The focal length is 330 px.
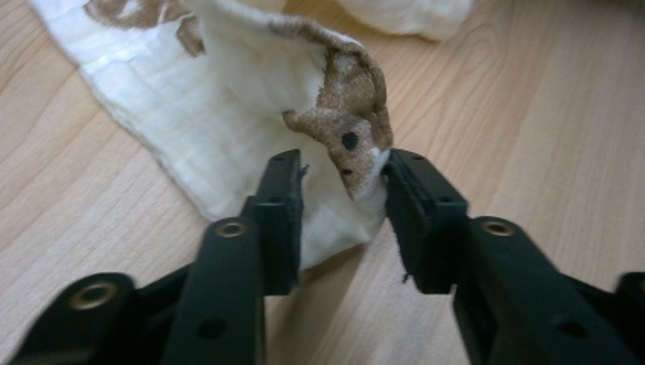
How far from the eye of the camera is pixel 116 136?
11.6 centimetres

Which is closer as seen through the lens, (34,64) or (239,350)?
(239,350)

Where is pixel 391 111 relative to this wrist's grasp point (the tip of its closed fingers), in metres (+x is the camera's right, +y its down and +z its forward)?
(0.020, -0.037, 0.030)

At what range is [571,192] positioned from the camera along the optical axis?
0.144 metres

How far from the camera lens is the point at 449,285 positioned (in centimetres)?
7.4

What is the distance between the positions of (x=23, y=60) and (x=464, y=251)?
16.1 cm

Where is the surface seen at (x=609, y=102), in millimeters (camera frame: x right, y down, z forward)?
(153, -42, 174)

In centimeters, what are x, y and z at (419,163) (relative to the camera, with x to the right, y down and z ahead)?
(2.7, -0.5, 9.0)

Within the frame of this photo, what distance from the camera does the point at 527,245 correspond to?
62 mm

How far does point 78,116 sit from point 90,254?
0.051 meters

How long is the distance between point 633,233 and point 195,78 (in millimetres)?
195

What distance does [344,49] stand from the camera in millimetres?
79

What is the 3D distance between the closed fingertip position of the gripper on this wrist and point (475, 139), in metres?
0.071

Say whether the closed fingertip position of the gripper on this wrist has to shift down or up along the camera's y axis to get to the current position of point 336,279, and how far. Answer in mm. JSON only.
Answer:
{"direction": "down", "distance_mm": 26}

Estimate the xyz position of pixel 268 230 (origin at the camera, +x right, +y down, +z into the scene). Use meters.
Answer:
(-0.012, 0.011, 0.072)

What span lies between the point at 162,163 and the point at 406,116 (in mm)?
100

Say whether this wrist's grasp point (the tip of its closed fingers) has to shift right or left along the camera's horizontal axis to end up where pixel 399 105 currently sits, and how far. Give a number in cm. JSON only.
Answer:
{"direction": "right", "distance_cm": 2.4}

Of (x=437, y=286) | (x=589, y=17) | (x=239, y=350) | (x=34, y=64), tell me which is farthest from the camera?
(x=589, y=17)

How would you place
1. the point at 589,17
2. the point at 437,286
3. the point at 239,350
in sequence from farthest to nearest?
the point at 589,17
the point at 437,286
the point at 239,350

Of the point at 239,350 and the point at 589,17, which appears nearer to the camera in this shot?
the point at 239,350

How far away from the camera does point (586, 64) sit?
0.183 meters

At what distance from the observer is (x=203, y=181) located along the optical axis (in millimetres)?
107

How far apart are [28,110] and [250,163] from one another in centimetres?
8.2

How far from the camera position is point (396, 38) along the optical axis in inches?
6.38

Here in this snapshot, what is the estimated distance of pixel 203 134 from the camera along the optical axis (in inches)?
4.46

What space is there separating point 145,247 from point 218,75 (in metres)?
0.069

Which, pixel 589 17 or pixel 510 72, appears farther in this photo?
pixel 589 17
